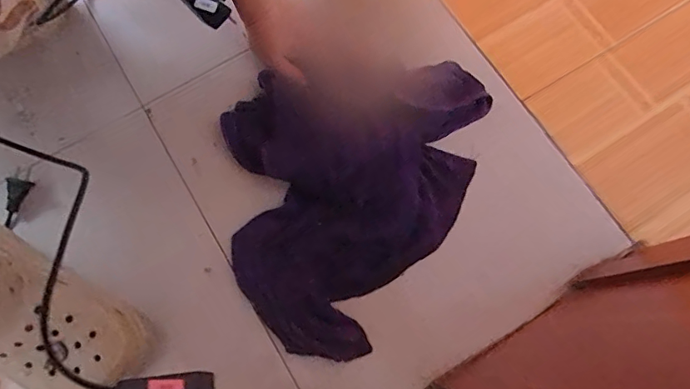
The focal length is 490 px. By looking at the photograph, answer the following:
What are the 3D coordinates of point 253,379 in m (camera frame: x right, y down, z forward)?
(-0.096, 0.194, 0.516)

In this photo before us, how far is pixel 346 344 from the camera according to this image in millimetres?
514

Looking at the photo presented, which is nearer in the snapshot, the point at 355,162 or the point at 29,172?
the point at 355,162

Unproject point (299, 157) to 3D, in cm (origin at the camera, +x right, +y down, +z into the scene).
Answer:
(-5.1, -4.2, 55.0)

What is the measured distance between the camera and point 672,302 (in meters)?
0.40

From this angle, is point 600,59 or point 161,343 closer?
point 161,343

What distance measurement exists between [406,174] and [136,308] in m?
0.32

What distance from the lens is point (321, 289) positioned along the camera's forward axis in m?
0.52

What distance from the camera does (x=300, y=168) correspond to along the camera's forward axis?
547 millimetres

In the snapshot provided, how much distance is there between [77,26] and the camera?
639 millimetres

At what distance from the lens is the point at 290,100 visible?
570mm

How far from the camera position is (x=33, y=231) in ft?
1.88

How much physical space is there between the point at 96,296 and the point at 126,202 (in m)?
0.12

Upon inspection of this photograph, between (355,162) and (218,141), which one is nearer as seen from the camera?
(355,162)

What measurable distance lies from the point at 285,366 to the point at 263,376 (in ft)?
0.08

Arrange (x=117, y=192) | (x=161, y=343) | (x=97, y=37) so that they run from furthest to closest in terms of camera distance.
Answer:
(x=97, y=37) > (x=117, y=192) > (x=161, y=343)

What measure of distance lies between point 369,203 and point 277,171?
0.11m

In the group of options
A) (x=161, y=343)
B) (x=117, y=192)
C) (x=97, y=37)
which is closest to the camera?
(x=161, y=343)

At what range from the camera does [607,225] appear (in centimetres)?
57.0

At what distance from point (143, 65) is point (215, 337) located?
351 mm

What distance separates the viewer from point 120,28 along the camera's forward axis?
0.64 meters

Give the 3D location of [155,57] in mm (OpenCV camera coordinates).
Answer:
(-242, -175, 626)

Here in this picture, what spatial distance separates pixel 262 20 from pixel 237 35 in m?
0.06
